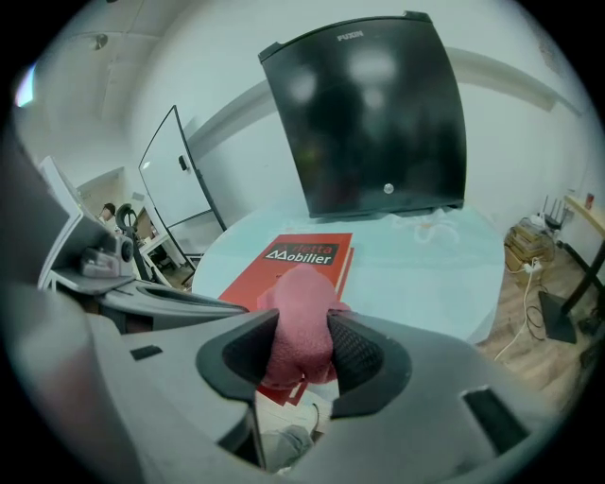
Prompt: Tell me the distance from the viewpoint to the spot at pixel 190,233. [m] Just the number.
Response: 1.788

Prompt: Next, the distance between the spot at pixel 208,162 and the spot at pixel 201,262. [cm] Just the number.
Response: 116.4

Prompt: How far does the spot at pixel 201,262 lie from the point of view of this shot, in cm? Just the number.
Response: 42.4

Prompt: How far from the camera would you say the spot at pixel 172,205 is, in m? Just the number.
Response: 1.122

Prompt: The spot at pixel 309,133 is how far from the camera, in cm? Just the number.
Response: 26.9

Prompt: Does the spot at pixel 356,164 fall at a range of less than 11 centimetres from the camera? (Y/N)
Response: N

